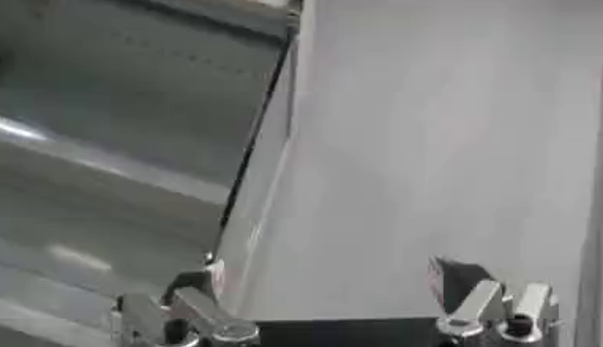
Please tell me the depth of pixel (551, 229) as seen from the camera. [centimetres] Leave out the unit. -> 171
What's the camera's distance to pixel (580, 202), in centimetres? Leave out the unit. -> 174
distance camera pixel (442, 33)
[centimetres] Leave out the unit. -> 195
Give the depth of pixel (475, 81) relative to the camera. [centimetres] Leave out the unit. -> 188
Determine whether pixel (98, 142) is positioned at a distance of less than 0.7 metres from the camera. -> no
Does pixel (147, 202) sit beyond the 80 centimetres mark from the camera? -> yes
